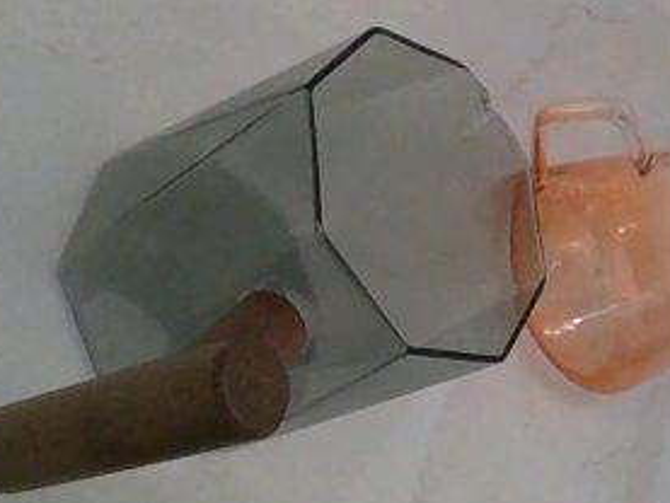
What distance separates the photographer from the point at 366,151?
8.30 inches

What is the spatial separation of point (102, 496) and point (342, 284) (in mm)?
97

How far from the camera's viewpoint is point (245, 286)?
0.211 m

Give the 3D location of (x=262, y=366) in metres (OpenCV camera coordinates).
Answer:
(-0.013, 0.021, 0.176)

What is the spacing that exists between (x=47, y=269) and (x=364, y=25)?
0.566 ft

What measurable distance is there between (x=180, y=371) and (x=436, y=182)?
0.081 m

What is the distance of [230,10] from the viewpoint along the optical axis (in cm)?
32.9

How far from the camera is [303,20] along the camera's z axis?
353mm

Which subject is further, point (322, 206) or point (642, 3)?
point (642, 3)

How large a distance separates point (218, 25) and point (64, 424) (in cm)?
16.9

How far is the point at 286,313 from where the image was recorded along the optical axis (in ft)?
0.665

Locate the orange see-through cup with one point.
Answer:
(625, 269)

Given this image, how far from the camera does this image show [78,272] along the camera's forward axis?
256 mm

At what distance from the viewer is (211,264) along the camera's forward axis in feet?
0.716

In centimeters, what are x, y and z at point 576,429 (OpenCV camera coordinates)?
(10.4, 7.6, 39.8)

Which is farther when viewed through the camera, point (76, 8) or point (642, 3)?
point (642, 3)

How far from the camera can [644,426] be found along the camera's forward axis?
437 millimetres
